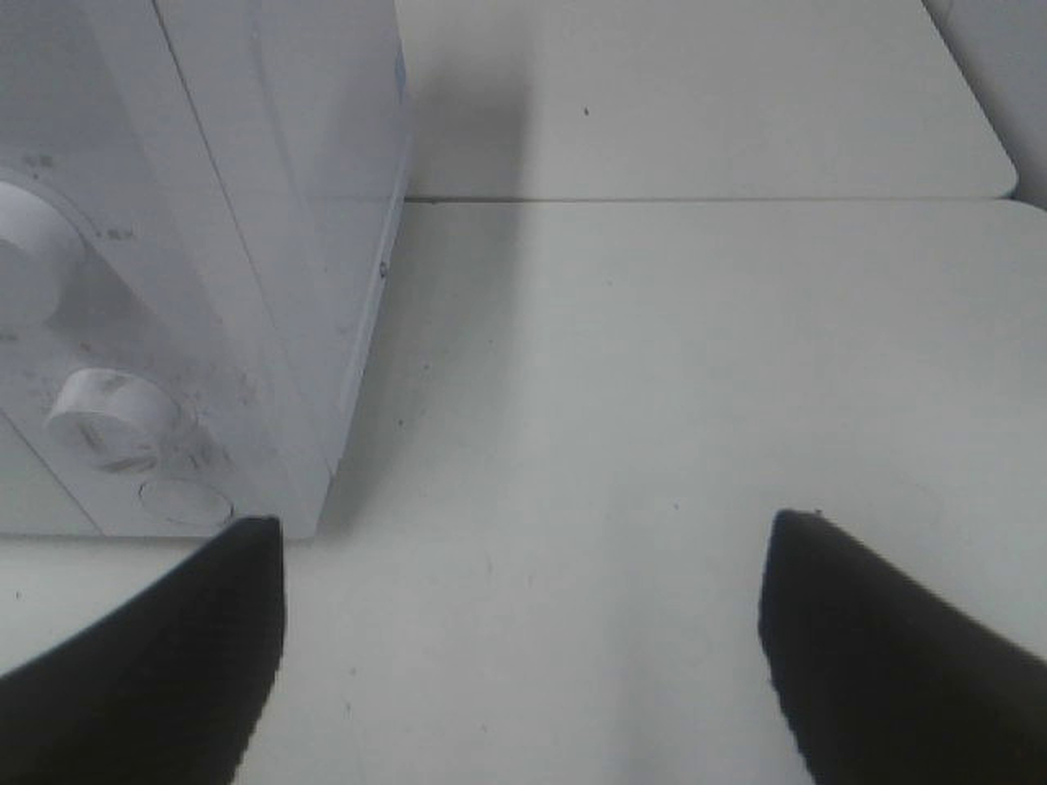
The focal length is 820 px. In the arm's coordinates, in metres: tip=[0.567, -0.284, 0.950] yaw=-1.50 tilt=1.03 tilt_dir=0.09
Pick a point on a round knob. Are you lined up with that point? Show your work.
Round knob: at (41, 246)
Spot straight below the gripper: below the image
Offset right in the image ≈ -0.124 m
Offset up in the image ≈ 0.108 m
Image right, in the arm's axes = (cos(yaw), sin(yaw)) = (cos(-1.50), sin(-1.50)) = (0.071, -0.997)
Image up, in the arm's axes = (-sin(yaw), cos(yaw)) = (0.997, 0.071)
Move = offset right × image right + offset up × image up = -0.124 × (0.071, -0.997) + 0.108 × (0.997, 0.071) = (0.099, 0.131) m
Goal = tip + move = (0.567, -0.284) + (0.099, 0.131) = (0.666, -0.153) m
Length of the move = √(0.099² + 0.131²) = 0.164 m
Lined up (within 0.02 m)? 0.164 ≥ 0.02, so no
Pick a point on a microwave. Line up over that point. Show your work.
Microwave: at (205, 154)
Spot straight below the gripper: below the image
Offset right in the image ≈ -0.091 m
Offset up in the image ≈ 0.146 m
Image right, in the arm's axes = (cos(yaw), sin(yaw)) = (cos(-1.50), sin(-1.50)) = (0.071, -0.997)
Image up, in the arm's axes = (-sin(yaw), cos(yaw)) = (0.997, 0.071)
Move = offset right × image right + offset up × image up = -0.091 × (0.071, -0.997) + 0.146 × (0.997, 0.071) = (0.139, 0.101) m
Goal = tip + move = (0.567, -0.284) + (0.139, 0.101) = (0.706, -0.183) m
Length of the move = √(0.139² + 0.101²) = 0.172 m
Lined up before moving (within 0.02 m)? 0.172 ≥ 0.02, so no
